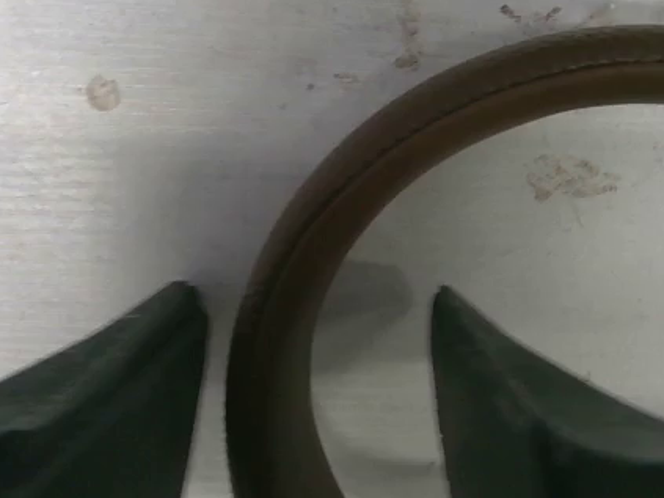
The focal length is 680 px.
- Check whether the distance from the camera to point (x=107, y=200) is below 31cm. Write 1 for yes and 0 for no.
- 1
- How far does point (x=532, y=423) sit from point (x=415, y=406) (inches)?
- 3.9in.
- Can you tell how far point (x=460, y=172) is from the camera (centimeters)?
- 14.7cm.
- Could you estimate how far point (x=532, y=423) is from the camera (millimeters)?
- 75mm.
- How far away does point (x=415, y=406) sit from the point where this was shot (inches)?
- 6.8in.
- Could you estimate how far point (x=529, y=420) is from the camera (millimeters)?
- 76mm.
